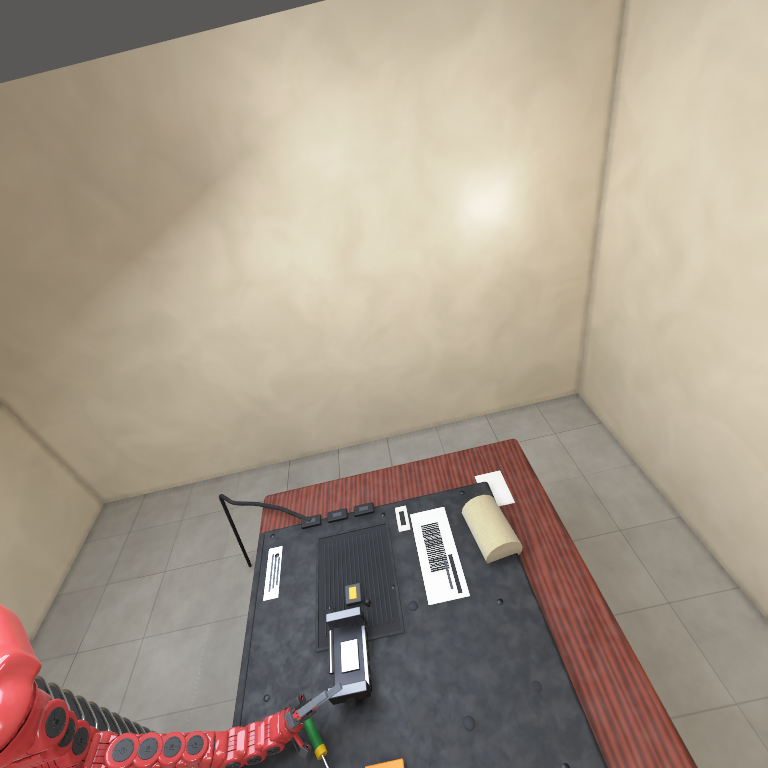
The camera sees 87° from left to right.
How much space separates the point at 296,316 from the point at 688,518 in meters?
2.52

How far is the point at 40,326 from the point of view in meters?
2.36

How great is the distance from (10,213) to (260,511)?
7.199 ft

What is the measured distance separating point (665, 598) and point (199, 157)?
3129 mm

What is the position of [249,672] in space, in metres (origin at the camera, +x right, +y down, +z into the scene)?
(-0.459, 0.984, 1.380)

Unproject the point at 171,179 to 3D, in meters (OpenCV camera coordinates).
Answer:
(-1.052, -1.013, 2.003)

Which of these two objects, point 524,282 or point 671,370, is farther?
point 524,282

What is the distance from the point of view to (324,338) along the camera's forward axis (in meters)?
2.63

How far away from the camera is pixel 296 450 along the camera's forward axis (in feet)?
10.46

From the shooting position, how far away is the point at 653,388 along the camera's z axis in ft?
7.39

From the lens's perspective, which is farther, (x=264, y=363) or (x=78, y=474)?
(x=78, y=474)

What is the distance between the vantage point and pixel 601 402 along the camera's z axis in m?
2.86

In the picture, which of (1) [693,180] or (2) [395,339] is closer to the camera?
(1) [693,180]

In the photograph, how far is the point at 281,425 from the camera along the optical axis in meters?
3.02

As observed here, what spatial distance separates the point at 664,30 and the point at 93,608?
166.26 inches

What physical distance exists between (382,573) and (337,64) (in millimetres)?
2191

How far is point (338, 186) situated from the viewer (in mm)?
2114

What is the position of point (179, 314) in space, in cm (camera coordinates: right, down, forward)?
(-122.1, -41.5, 241.6)

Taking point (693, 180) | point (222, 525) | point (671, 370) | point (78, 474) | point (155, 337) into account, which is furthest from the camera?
point (78, 474)

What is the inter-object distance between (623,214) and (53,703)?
289.2 centimetres

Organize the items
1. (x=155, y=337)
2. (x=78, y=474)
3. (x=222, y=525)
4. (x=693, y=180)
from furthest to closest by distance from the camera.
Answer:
(x=78, y=474) → (x=222, y=525) → (x=155, y=337) → (x=693, y=180)

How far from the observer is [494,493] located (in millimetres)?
1766

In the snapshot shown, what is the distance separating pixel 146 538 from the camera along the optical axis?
2906 mm
